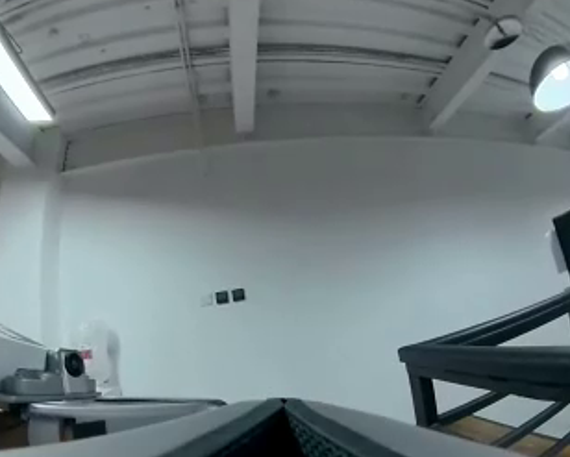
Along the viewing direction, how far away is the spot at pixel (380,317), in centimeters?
203.2 cm or so.
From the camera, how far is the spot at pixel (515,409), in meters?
I'd say 1.801 m.
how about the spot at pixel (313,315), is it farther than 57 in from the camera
yes
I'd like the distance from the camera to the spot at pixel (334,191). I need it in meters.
About 2.329 m.
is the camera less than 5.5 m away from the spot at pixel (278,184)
yes
